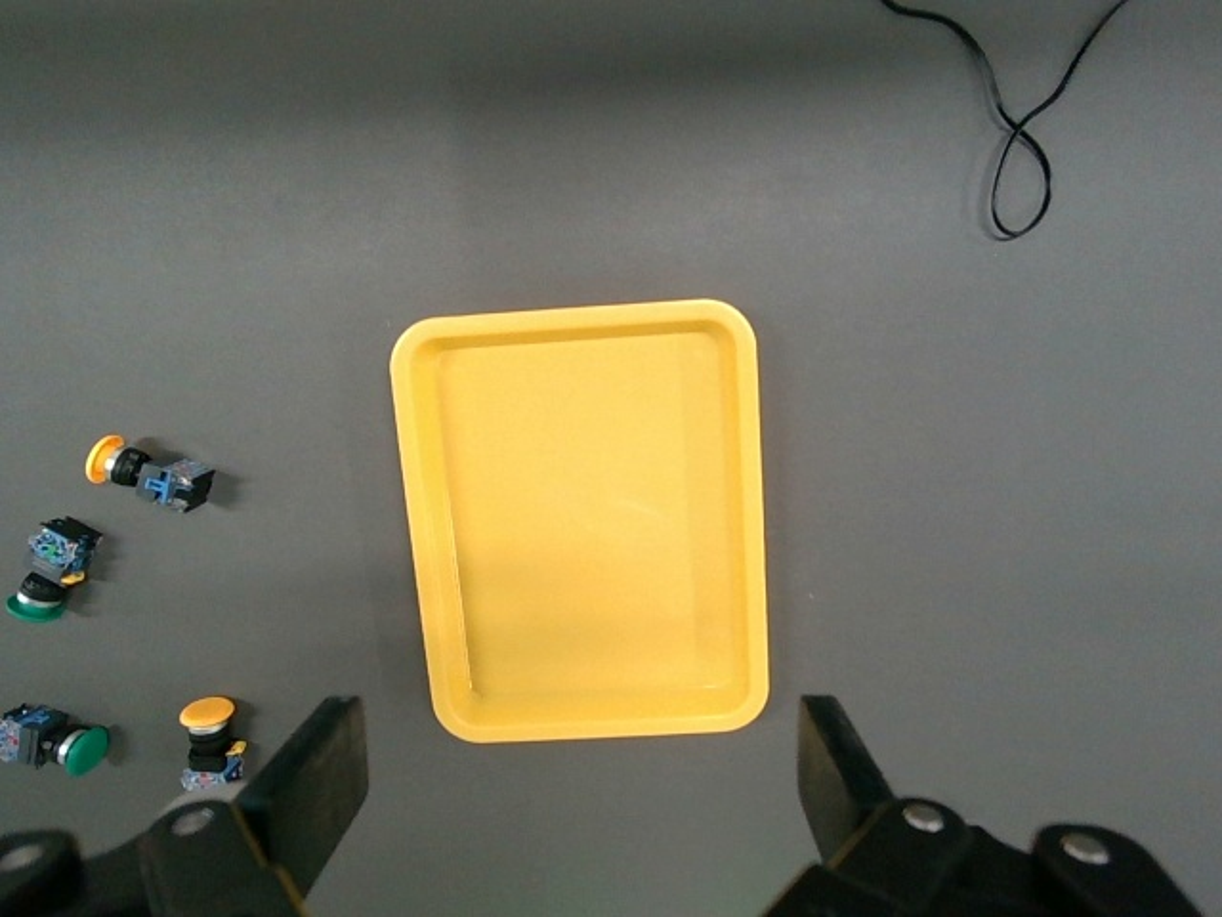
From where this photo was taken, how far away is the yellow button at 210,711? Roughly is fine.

~60 cm.

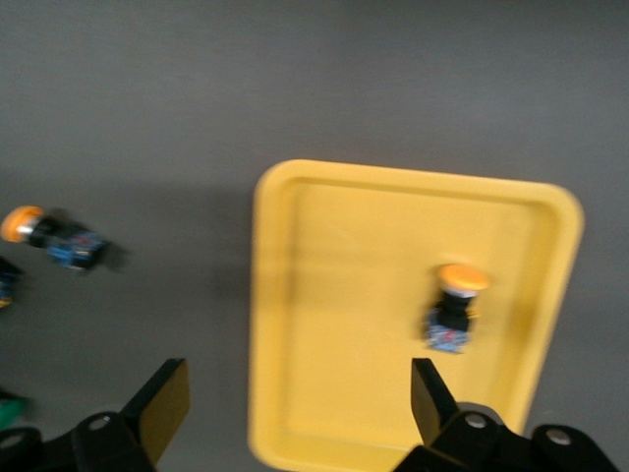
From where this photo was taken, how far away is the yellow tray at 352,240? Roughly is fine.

~35 cm.

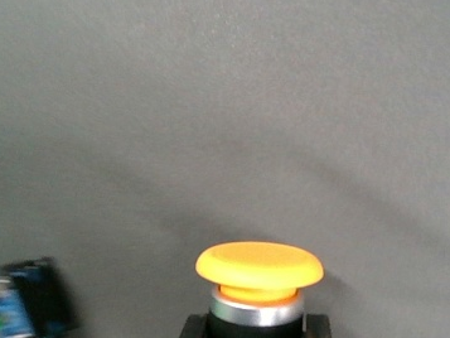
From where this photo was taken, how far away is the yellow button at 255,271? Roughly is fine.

~14 cm.

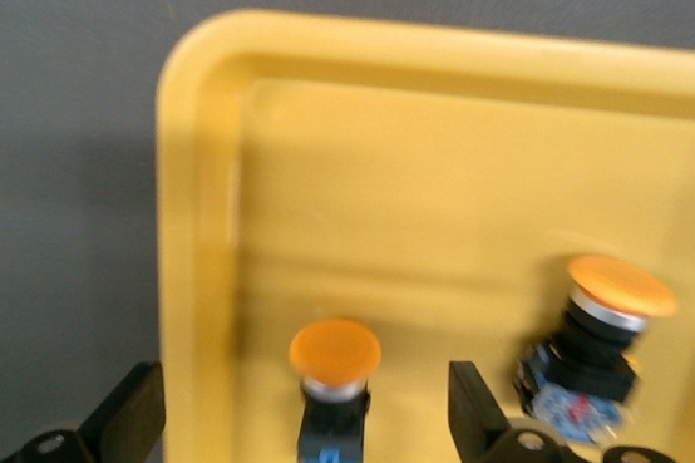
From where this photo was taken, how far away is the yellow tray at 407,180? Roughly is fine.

~21 cm.

